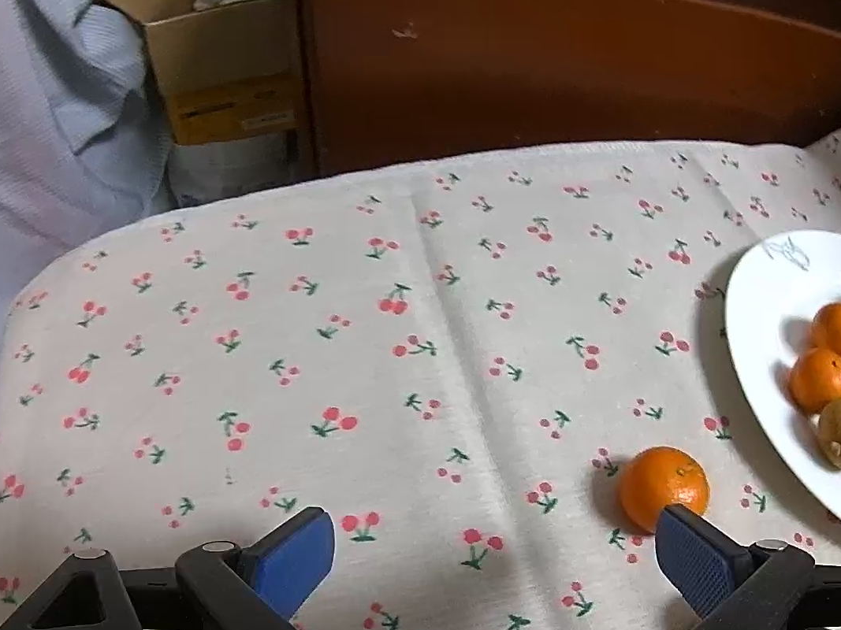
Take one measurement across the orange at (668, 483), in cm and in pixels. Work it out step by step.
Actual size ≈ 3.2 cm
Edge pixels: (620, 501), (704, 471)
Size in pixels = √((704 − 620)² + (501 − 471)²) = 89 px
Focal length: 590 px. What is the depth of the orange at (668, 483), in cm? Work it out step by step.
Depth = focal length × actual size ÷ size in pixels = 590 × 3.2 ÷ 89 = 21.2 cm
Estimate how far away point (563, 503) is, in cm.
21.4
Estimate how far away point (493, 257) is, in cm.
28.5
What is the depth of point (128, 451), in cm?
20.6
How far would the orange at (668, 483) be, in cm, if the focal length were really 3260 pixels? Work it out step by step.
Depth = focal length × actual size ÷ size in pixels = 3260 × 3.2 ÷ 89 = 117.2 cm
